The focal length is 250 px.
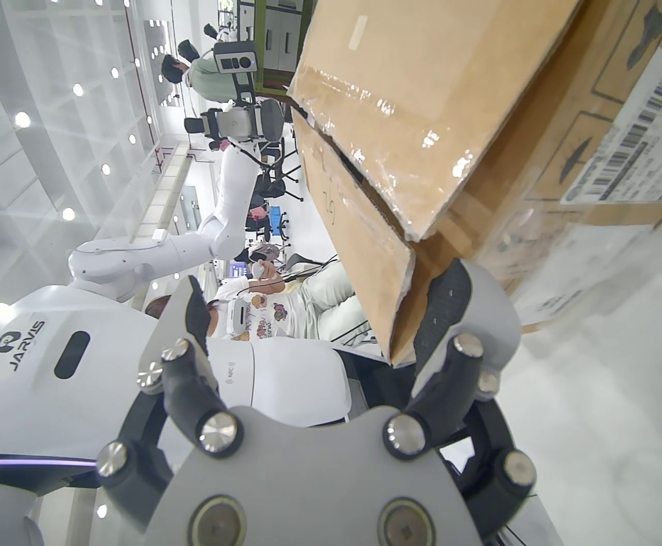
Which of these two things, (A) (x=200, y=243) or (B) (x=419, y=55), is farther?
(A) (x=200, y=243)

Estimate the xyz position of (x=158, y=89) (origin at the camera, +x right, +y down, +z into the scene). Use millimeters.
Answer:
(-3577, -3753, 5097)

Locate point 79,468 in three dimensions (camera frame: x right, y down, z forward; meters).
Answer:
(-0.324, 0.277, 0.288)

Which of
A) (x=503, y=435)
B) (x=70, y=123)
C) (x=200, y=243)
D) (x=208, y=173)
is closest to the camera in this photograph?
(x=503, y=435)

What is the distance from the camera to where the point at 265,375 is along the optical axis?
1.440ft

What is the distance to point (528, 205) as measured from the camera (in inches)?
3.83

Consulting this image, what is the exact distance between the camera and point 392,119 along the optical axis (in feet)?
0.392

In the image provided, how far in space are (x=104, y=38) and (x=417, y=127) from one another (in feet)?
22.696

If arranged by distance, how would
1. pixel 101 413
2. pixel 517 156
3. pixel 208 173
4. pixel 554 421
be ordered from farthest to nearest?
pixel 208 173 > pixel 101 413 > pixel 554 421 > pixel 517 156

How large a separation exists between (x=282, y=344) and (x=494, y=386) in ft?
1.572

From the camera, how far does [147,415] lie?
67mm

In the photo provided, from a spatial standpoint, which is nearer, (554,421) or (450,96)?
(450,96)

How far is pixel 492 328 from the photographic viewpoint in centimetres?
7.7

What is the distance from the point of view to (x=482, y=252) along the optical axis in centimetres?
11.1

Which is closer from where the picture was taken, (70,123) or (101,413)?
(101,413)

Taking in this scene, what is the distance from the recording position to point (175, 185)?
18.227 ft

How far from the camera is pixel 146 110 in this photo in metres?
5.228

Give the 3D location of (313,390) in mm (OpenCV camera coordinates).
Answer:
(-19, 241, 458)

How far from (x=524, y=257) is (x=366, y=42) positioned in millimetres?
158

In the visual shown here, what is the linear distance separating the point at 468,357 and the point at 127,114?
22.839 feet

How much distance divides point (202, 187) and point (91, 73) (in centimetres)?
270.3

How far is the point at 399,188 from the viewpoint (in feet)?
0.364

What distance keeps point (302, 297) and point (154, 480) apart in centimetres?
106.0
